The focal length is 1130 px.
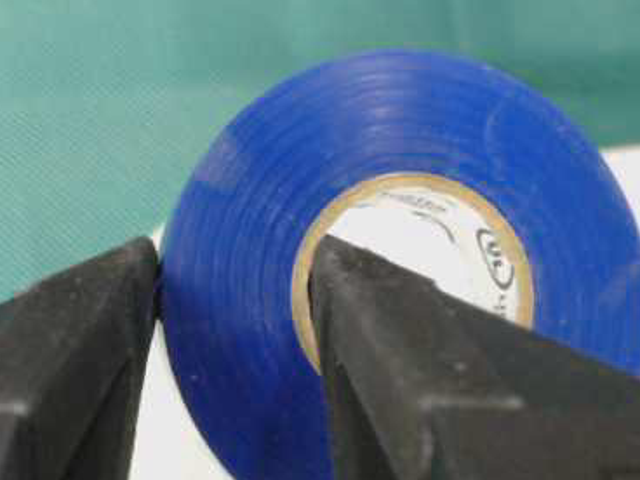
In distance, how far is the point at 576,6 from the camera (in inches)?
11.56

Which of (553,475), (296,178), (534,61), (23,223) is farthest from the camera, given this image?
(534,61)

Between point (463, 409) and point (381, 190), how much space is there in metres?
0.075

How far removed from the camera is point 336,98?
0.518ft

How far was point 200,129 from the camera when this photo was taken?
26.2cm

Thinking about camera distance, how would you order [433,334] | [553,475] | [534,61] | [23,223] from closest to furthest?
[553,475] < [433,334] < [23,223] < [534,61]

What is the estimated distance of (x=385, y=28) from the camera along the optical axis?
27.9cm

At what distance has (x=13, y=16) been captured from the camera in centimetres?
25.7

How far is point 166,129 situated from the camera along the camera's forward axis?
0.260 metres

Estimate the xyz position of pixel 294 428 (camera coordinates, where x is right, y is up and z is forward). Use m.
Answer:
(-0.004, -0.026, 0.159)

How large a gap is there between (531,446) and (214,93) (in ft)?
0.638

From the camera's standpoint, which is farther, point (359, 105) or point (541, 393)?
point (359, 105)

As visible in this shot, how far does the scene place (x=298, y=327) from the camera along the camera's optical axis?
157 millimetres

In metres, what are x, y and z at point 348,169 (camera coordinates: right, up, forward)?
(0.004, 0.010, 0.157)

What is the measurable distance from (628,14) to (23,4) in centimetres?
15.3

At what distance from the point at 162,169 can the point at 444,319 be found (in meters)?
0.161

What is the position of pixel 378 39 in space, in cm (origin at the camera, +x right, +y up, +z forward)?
(1.4, 4.9, 27.8)

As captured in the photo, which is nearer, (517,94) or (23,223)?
(517,94)

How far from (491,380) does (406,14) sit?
202 millimetres

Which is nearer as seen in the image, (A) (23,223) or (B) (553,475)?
(B) (553,475)

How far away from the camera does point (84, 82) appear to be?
25.8 cm

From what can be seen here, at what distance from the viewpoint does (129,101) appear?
0.259m

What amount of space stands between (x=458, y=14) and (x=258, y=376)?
154mm
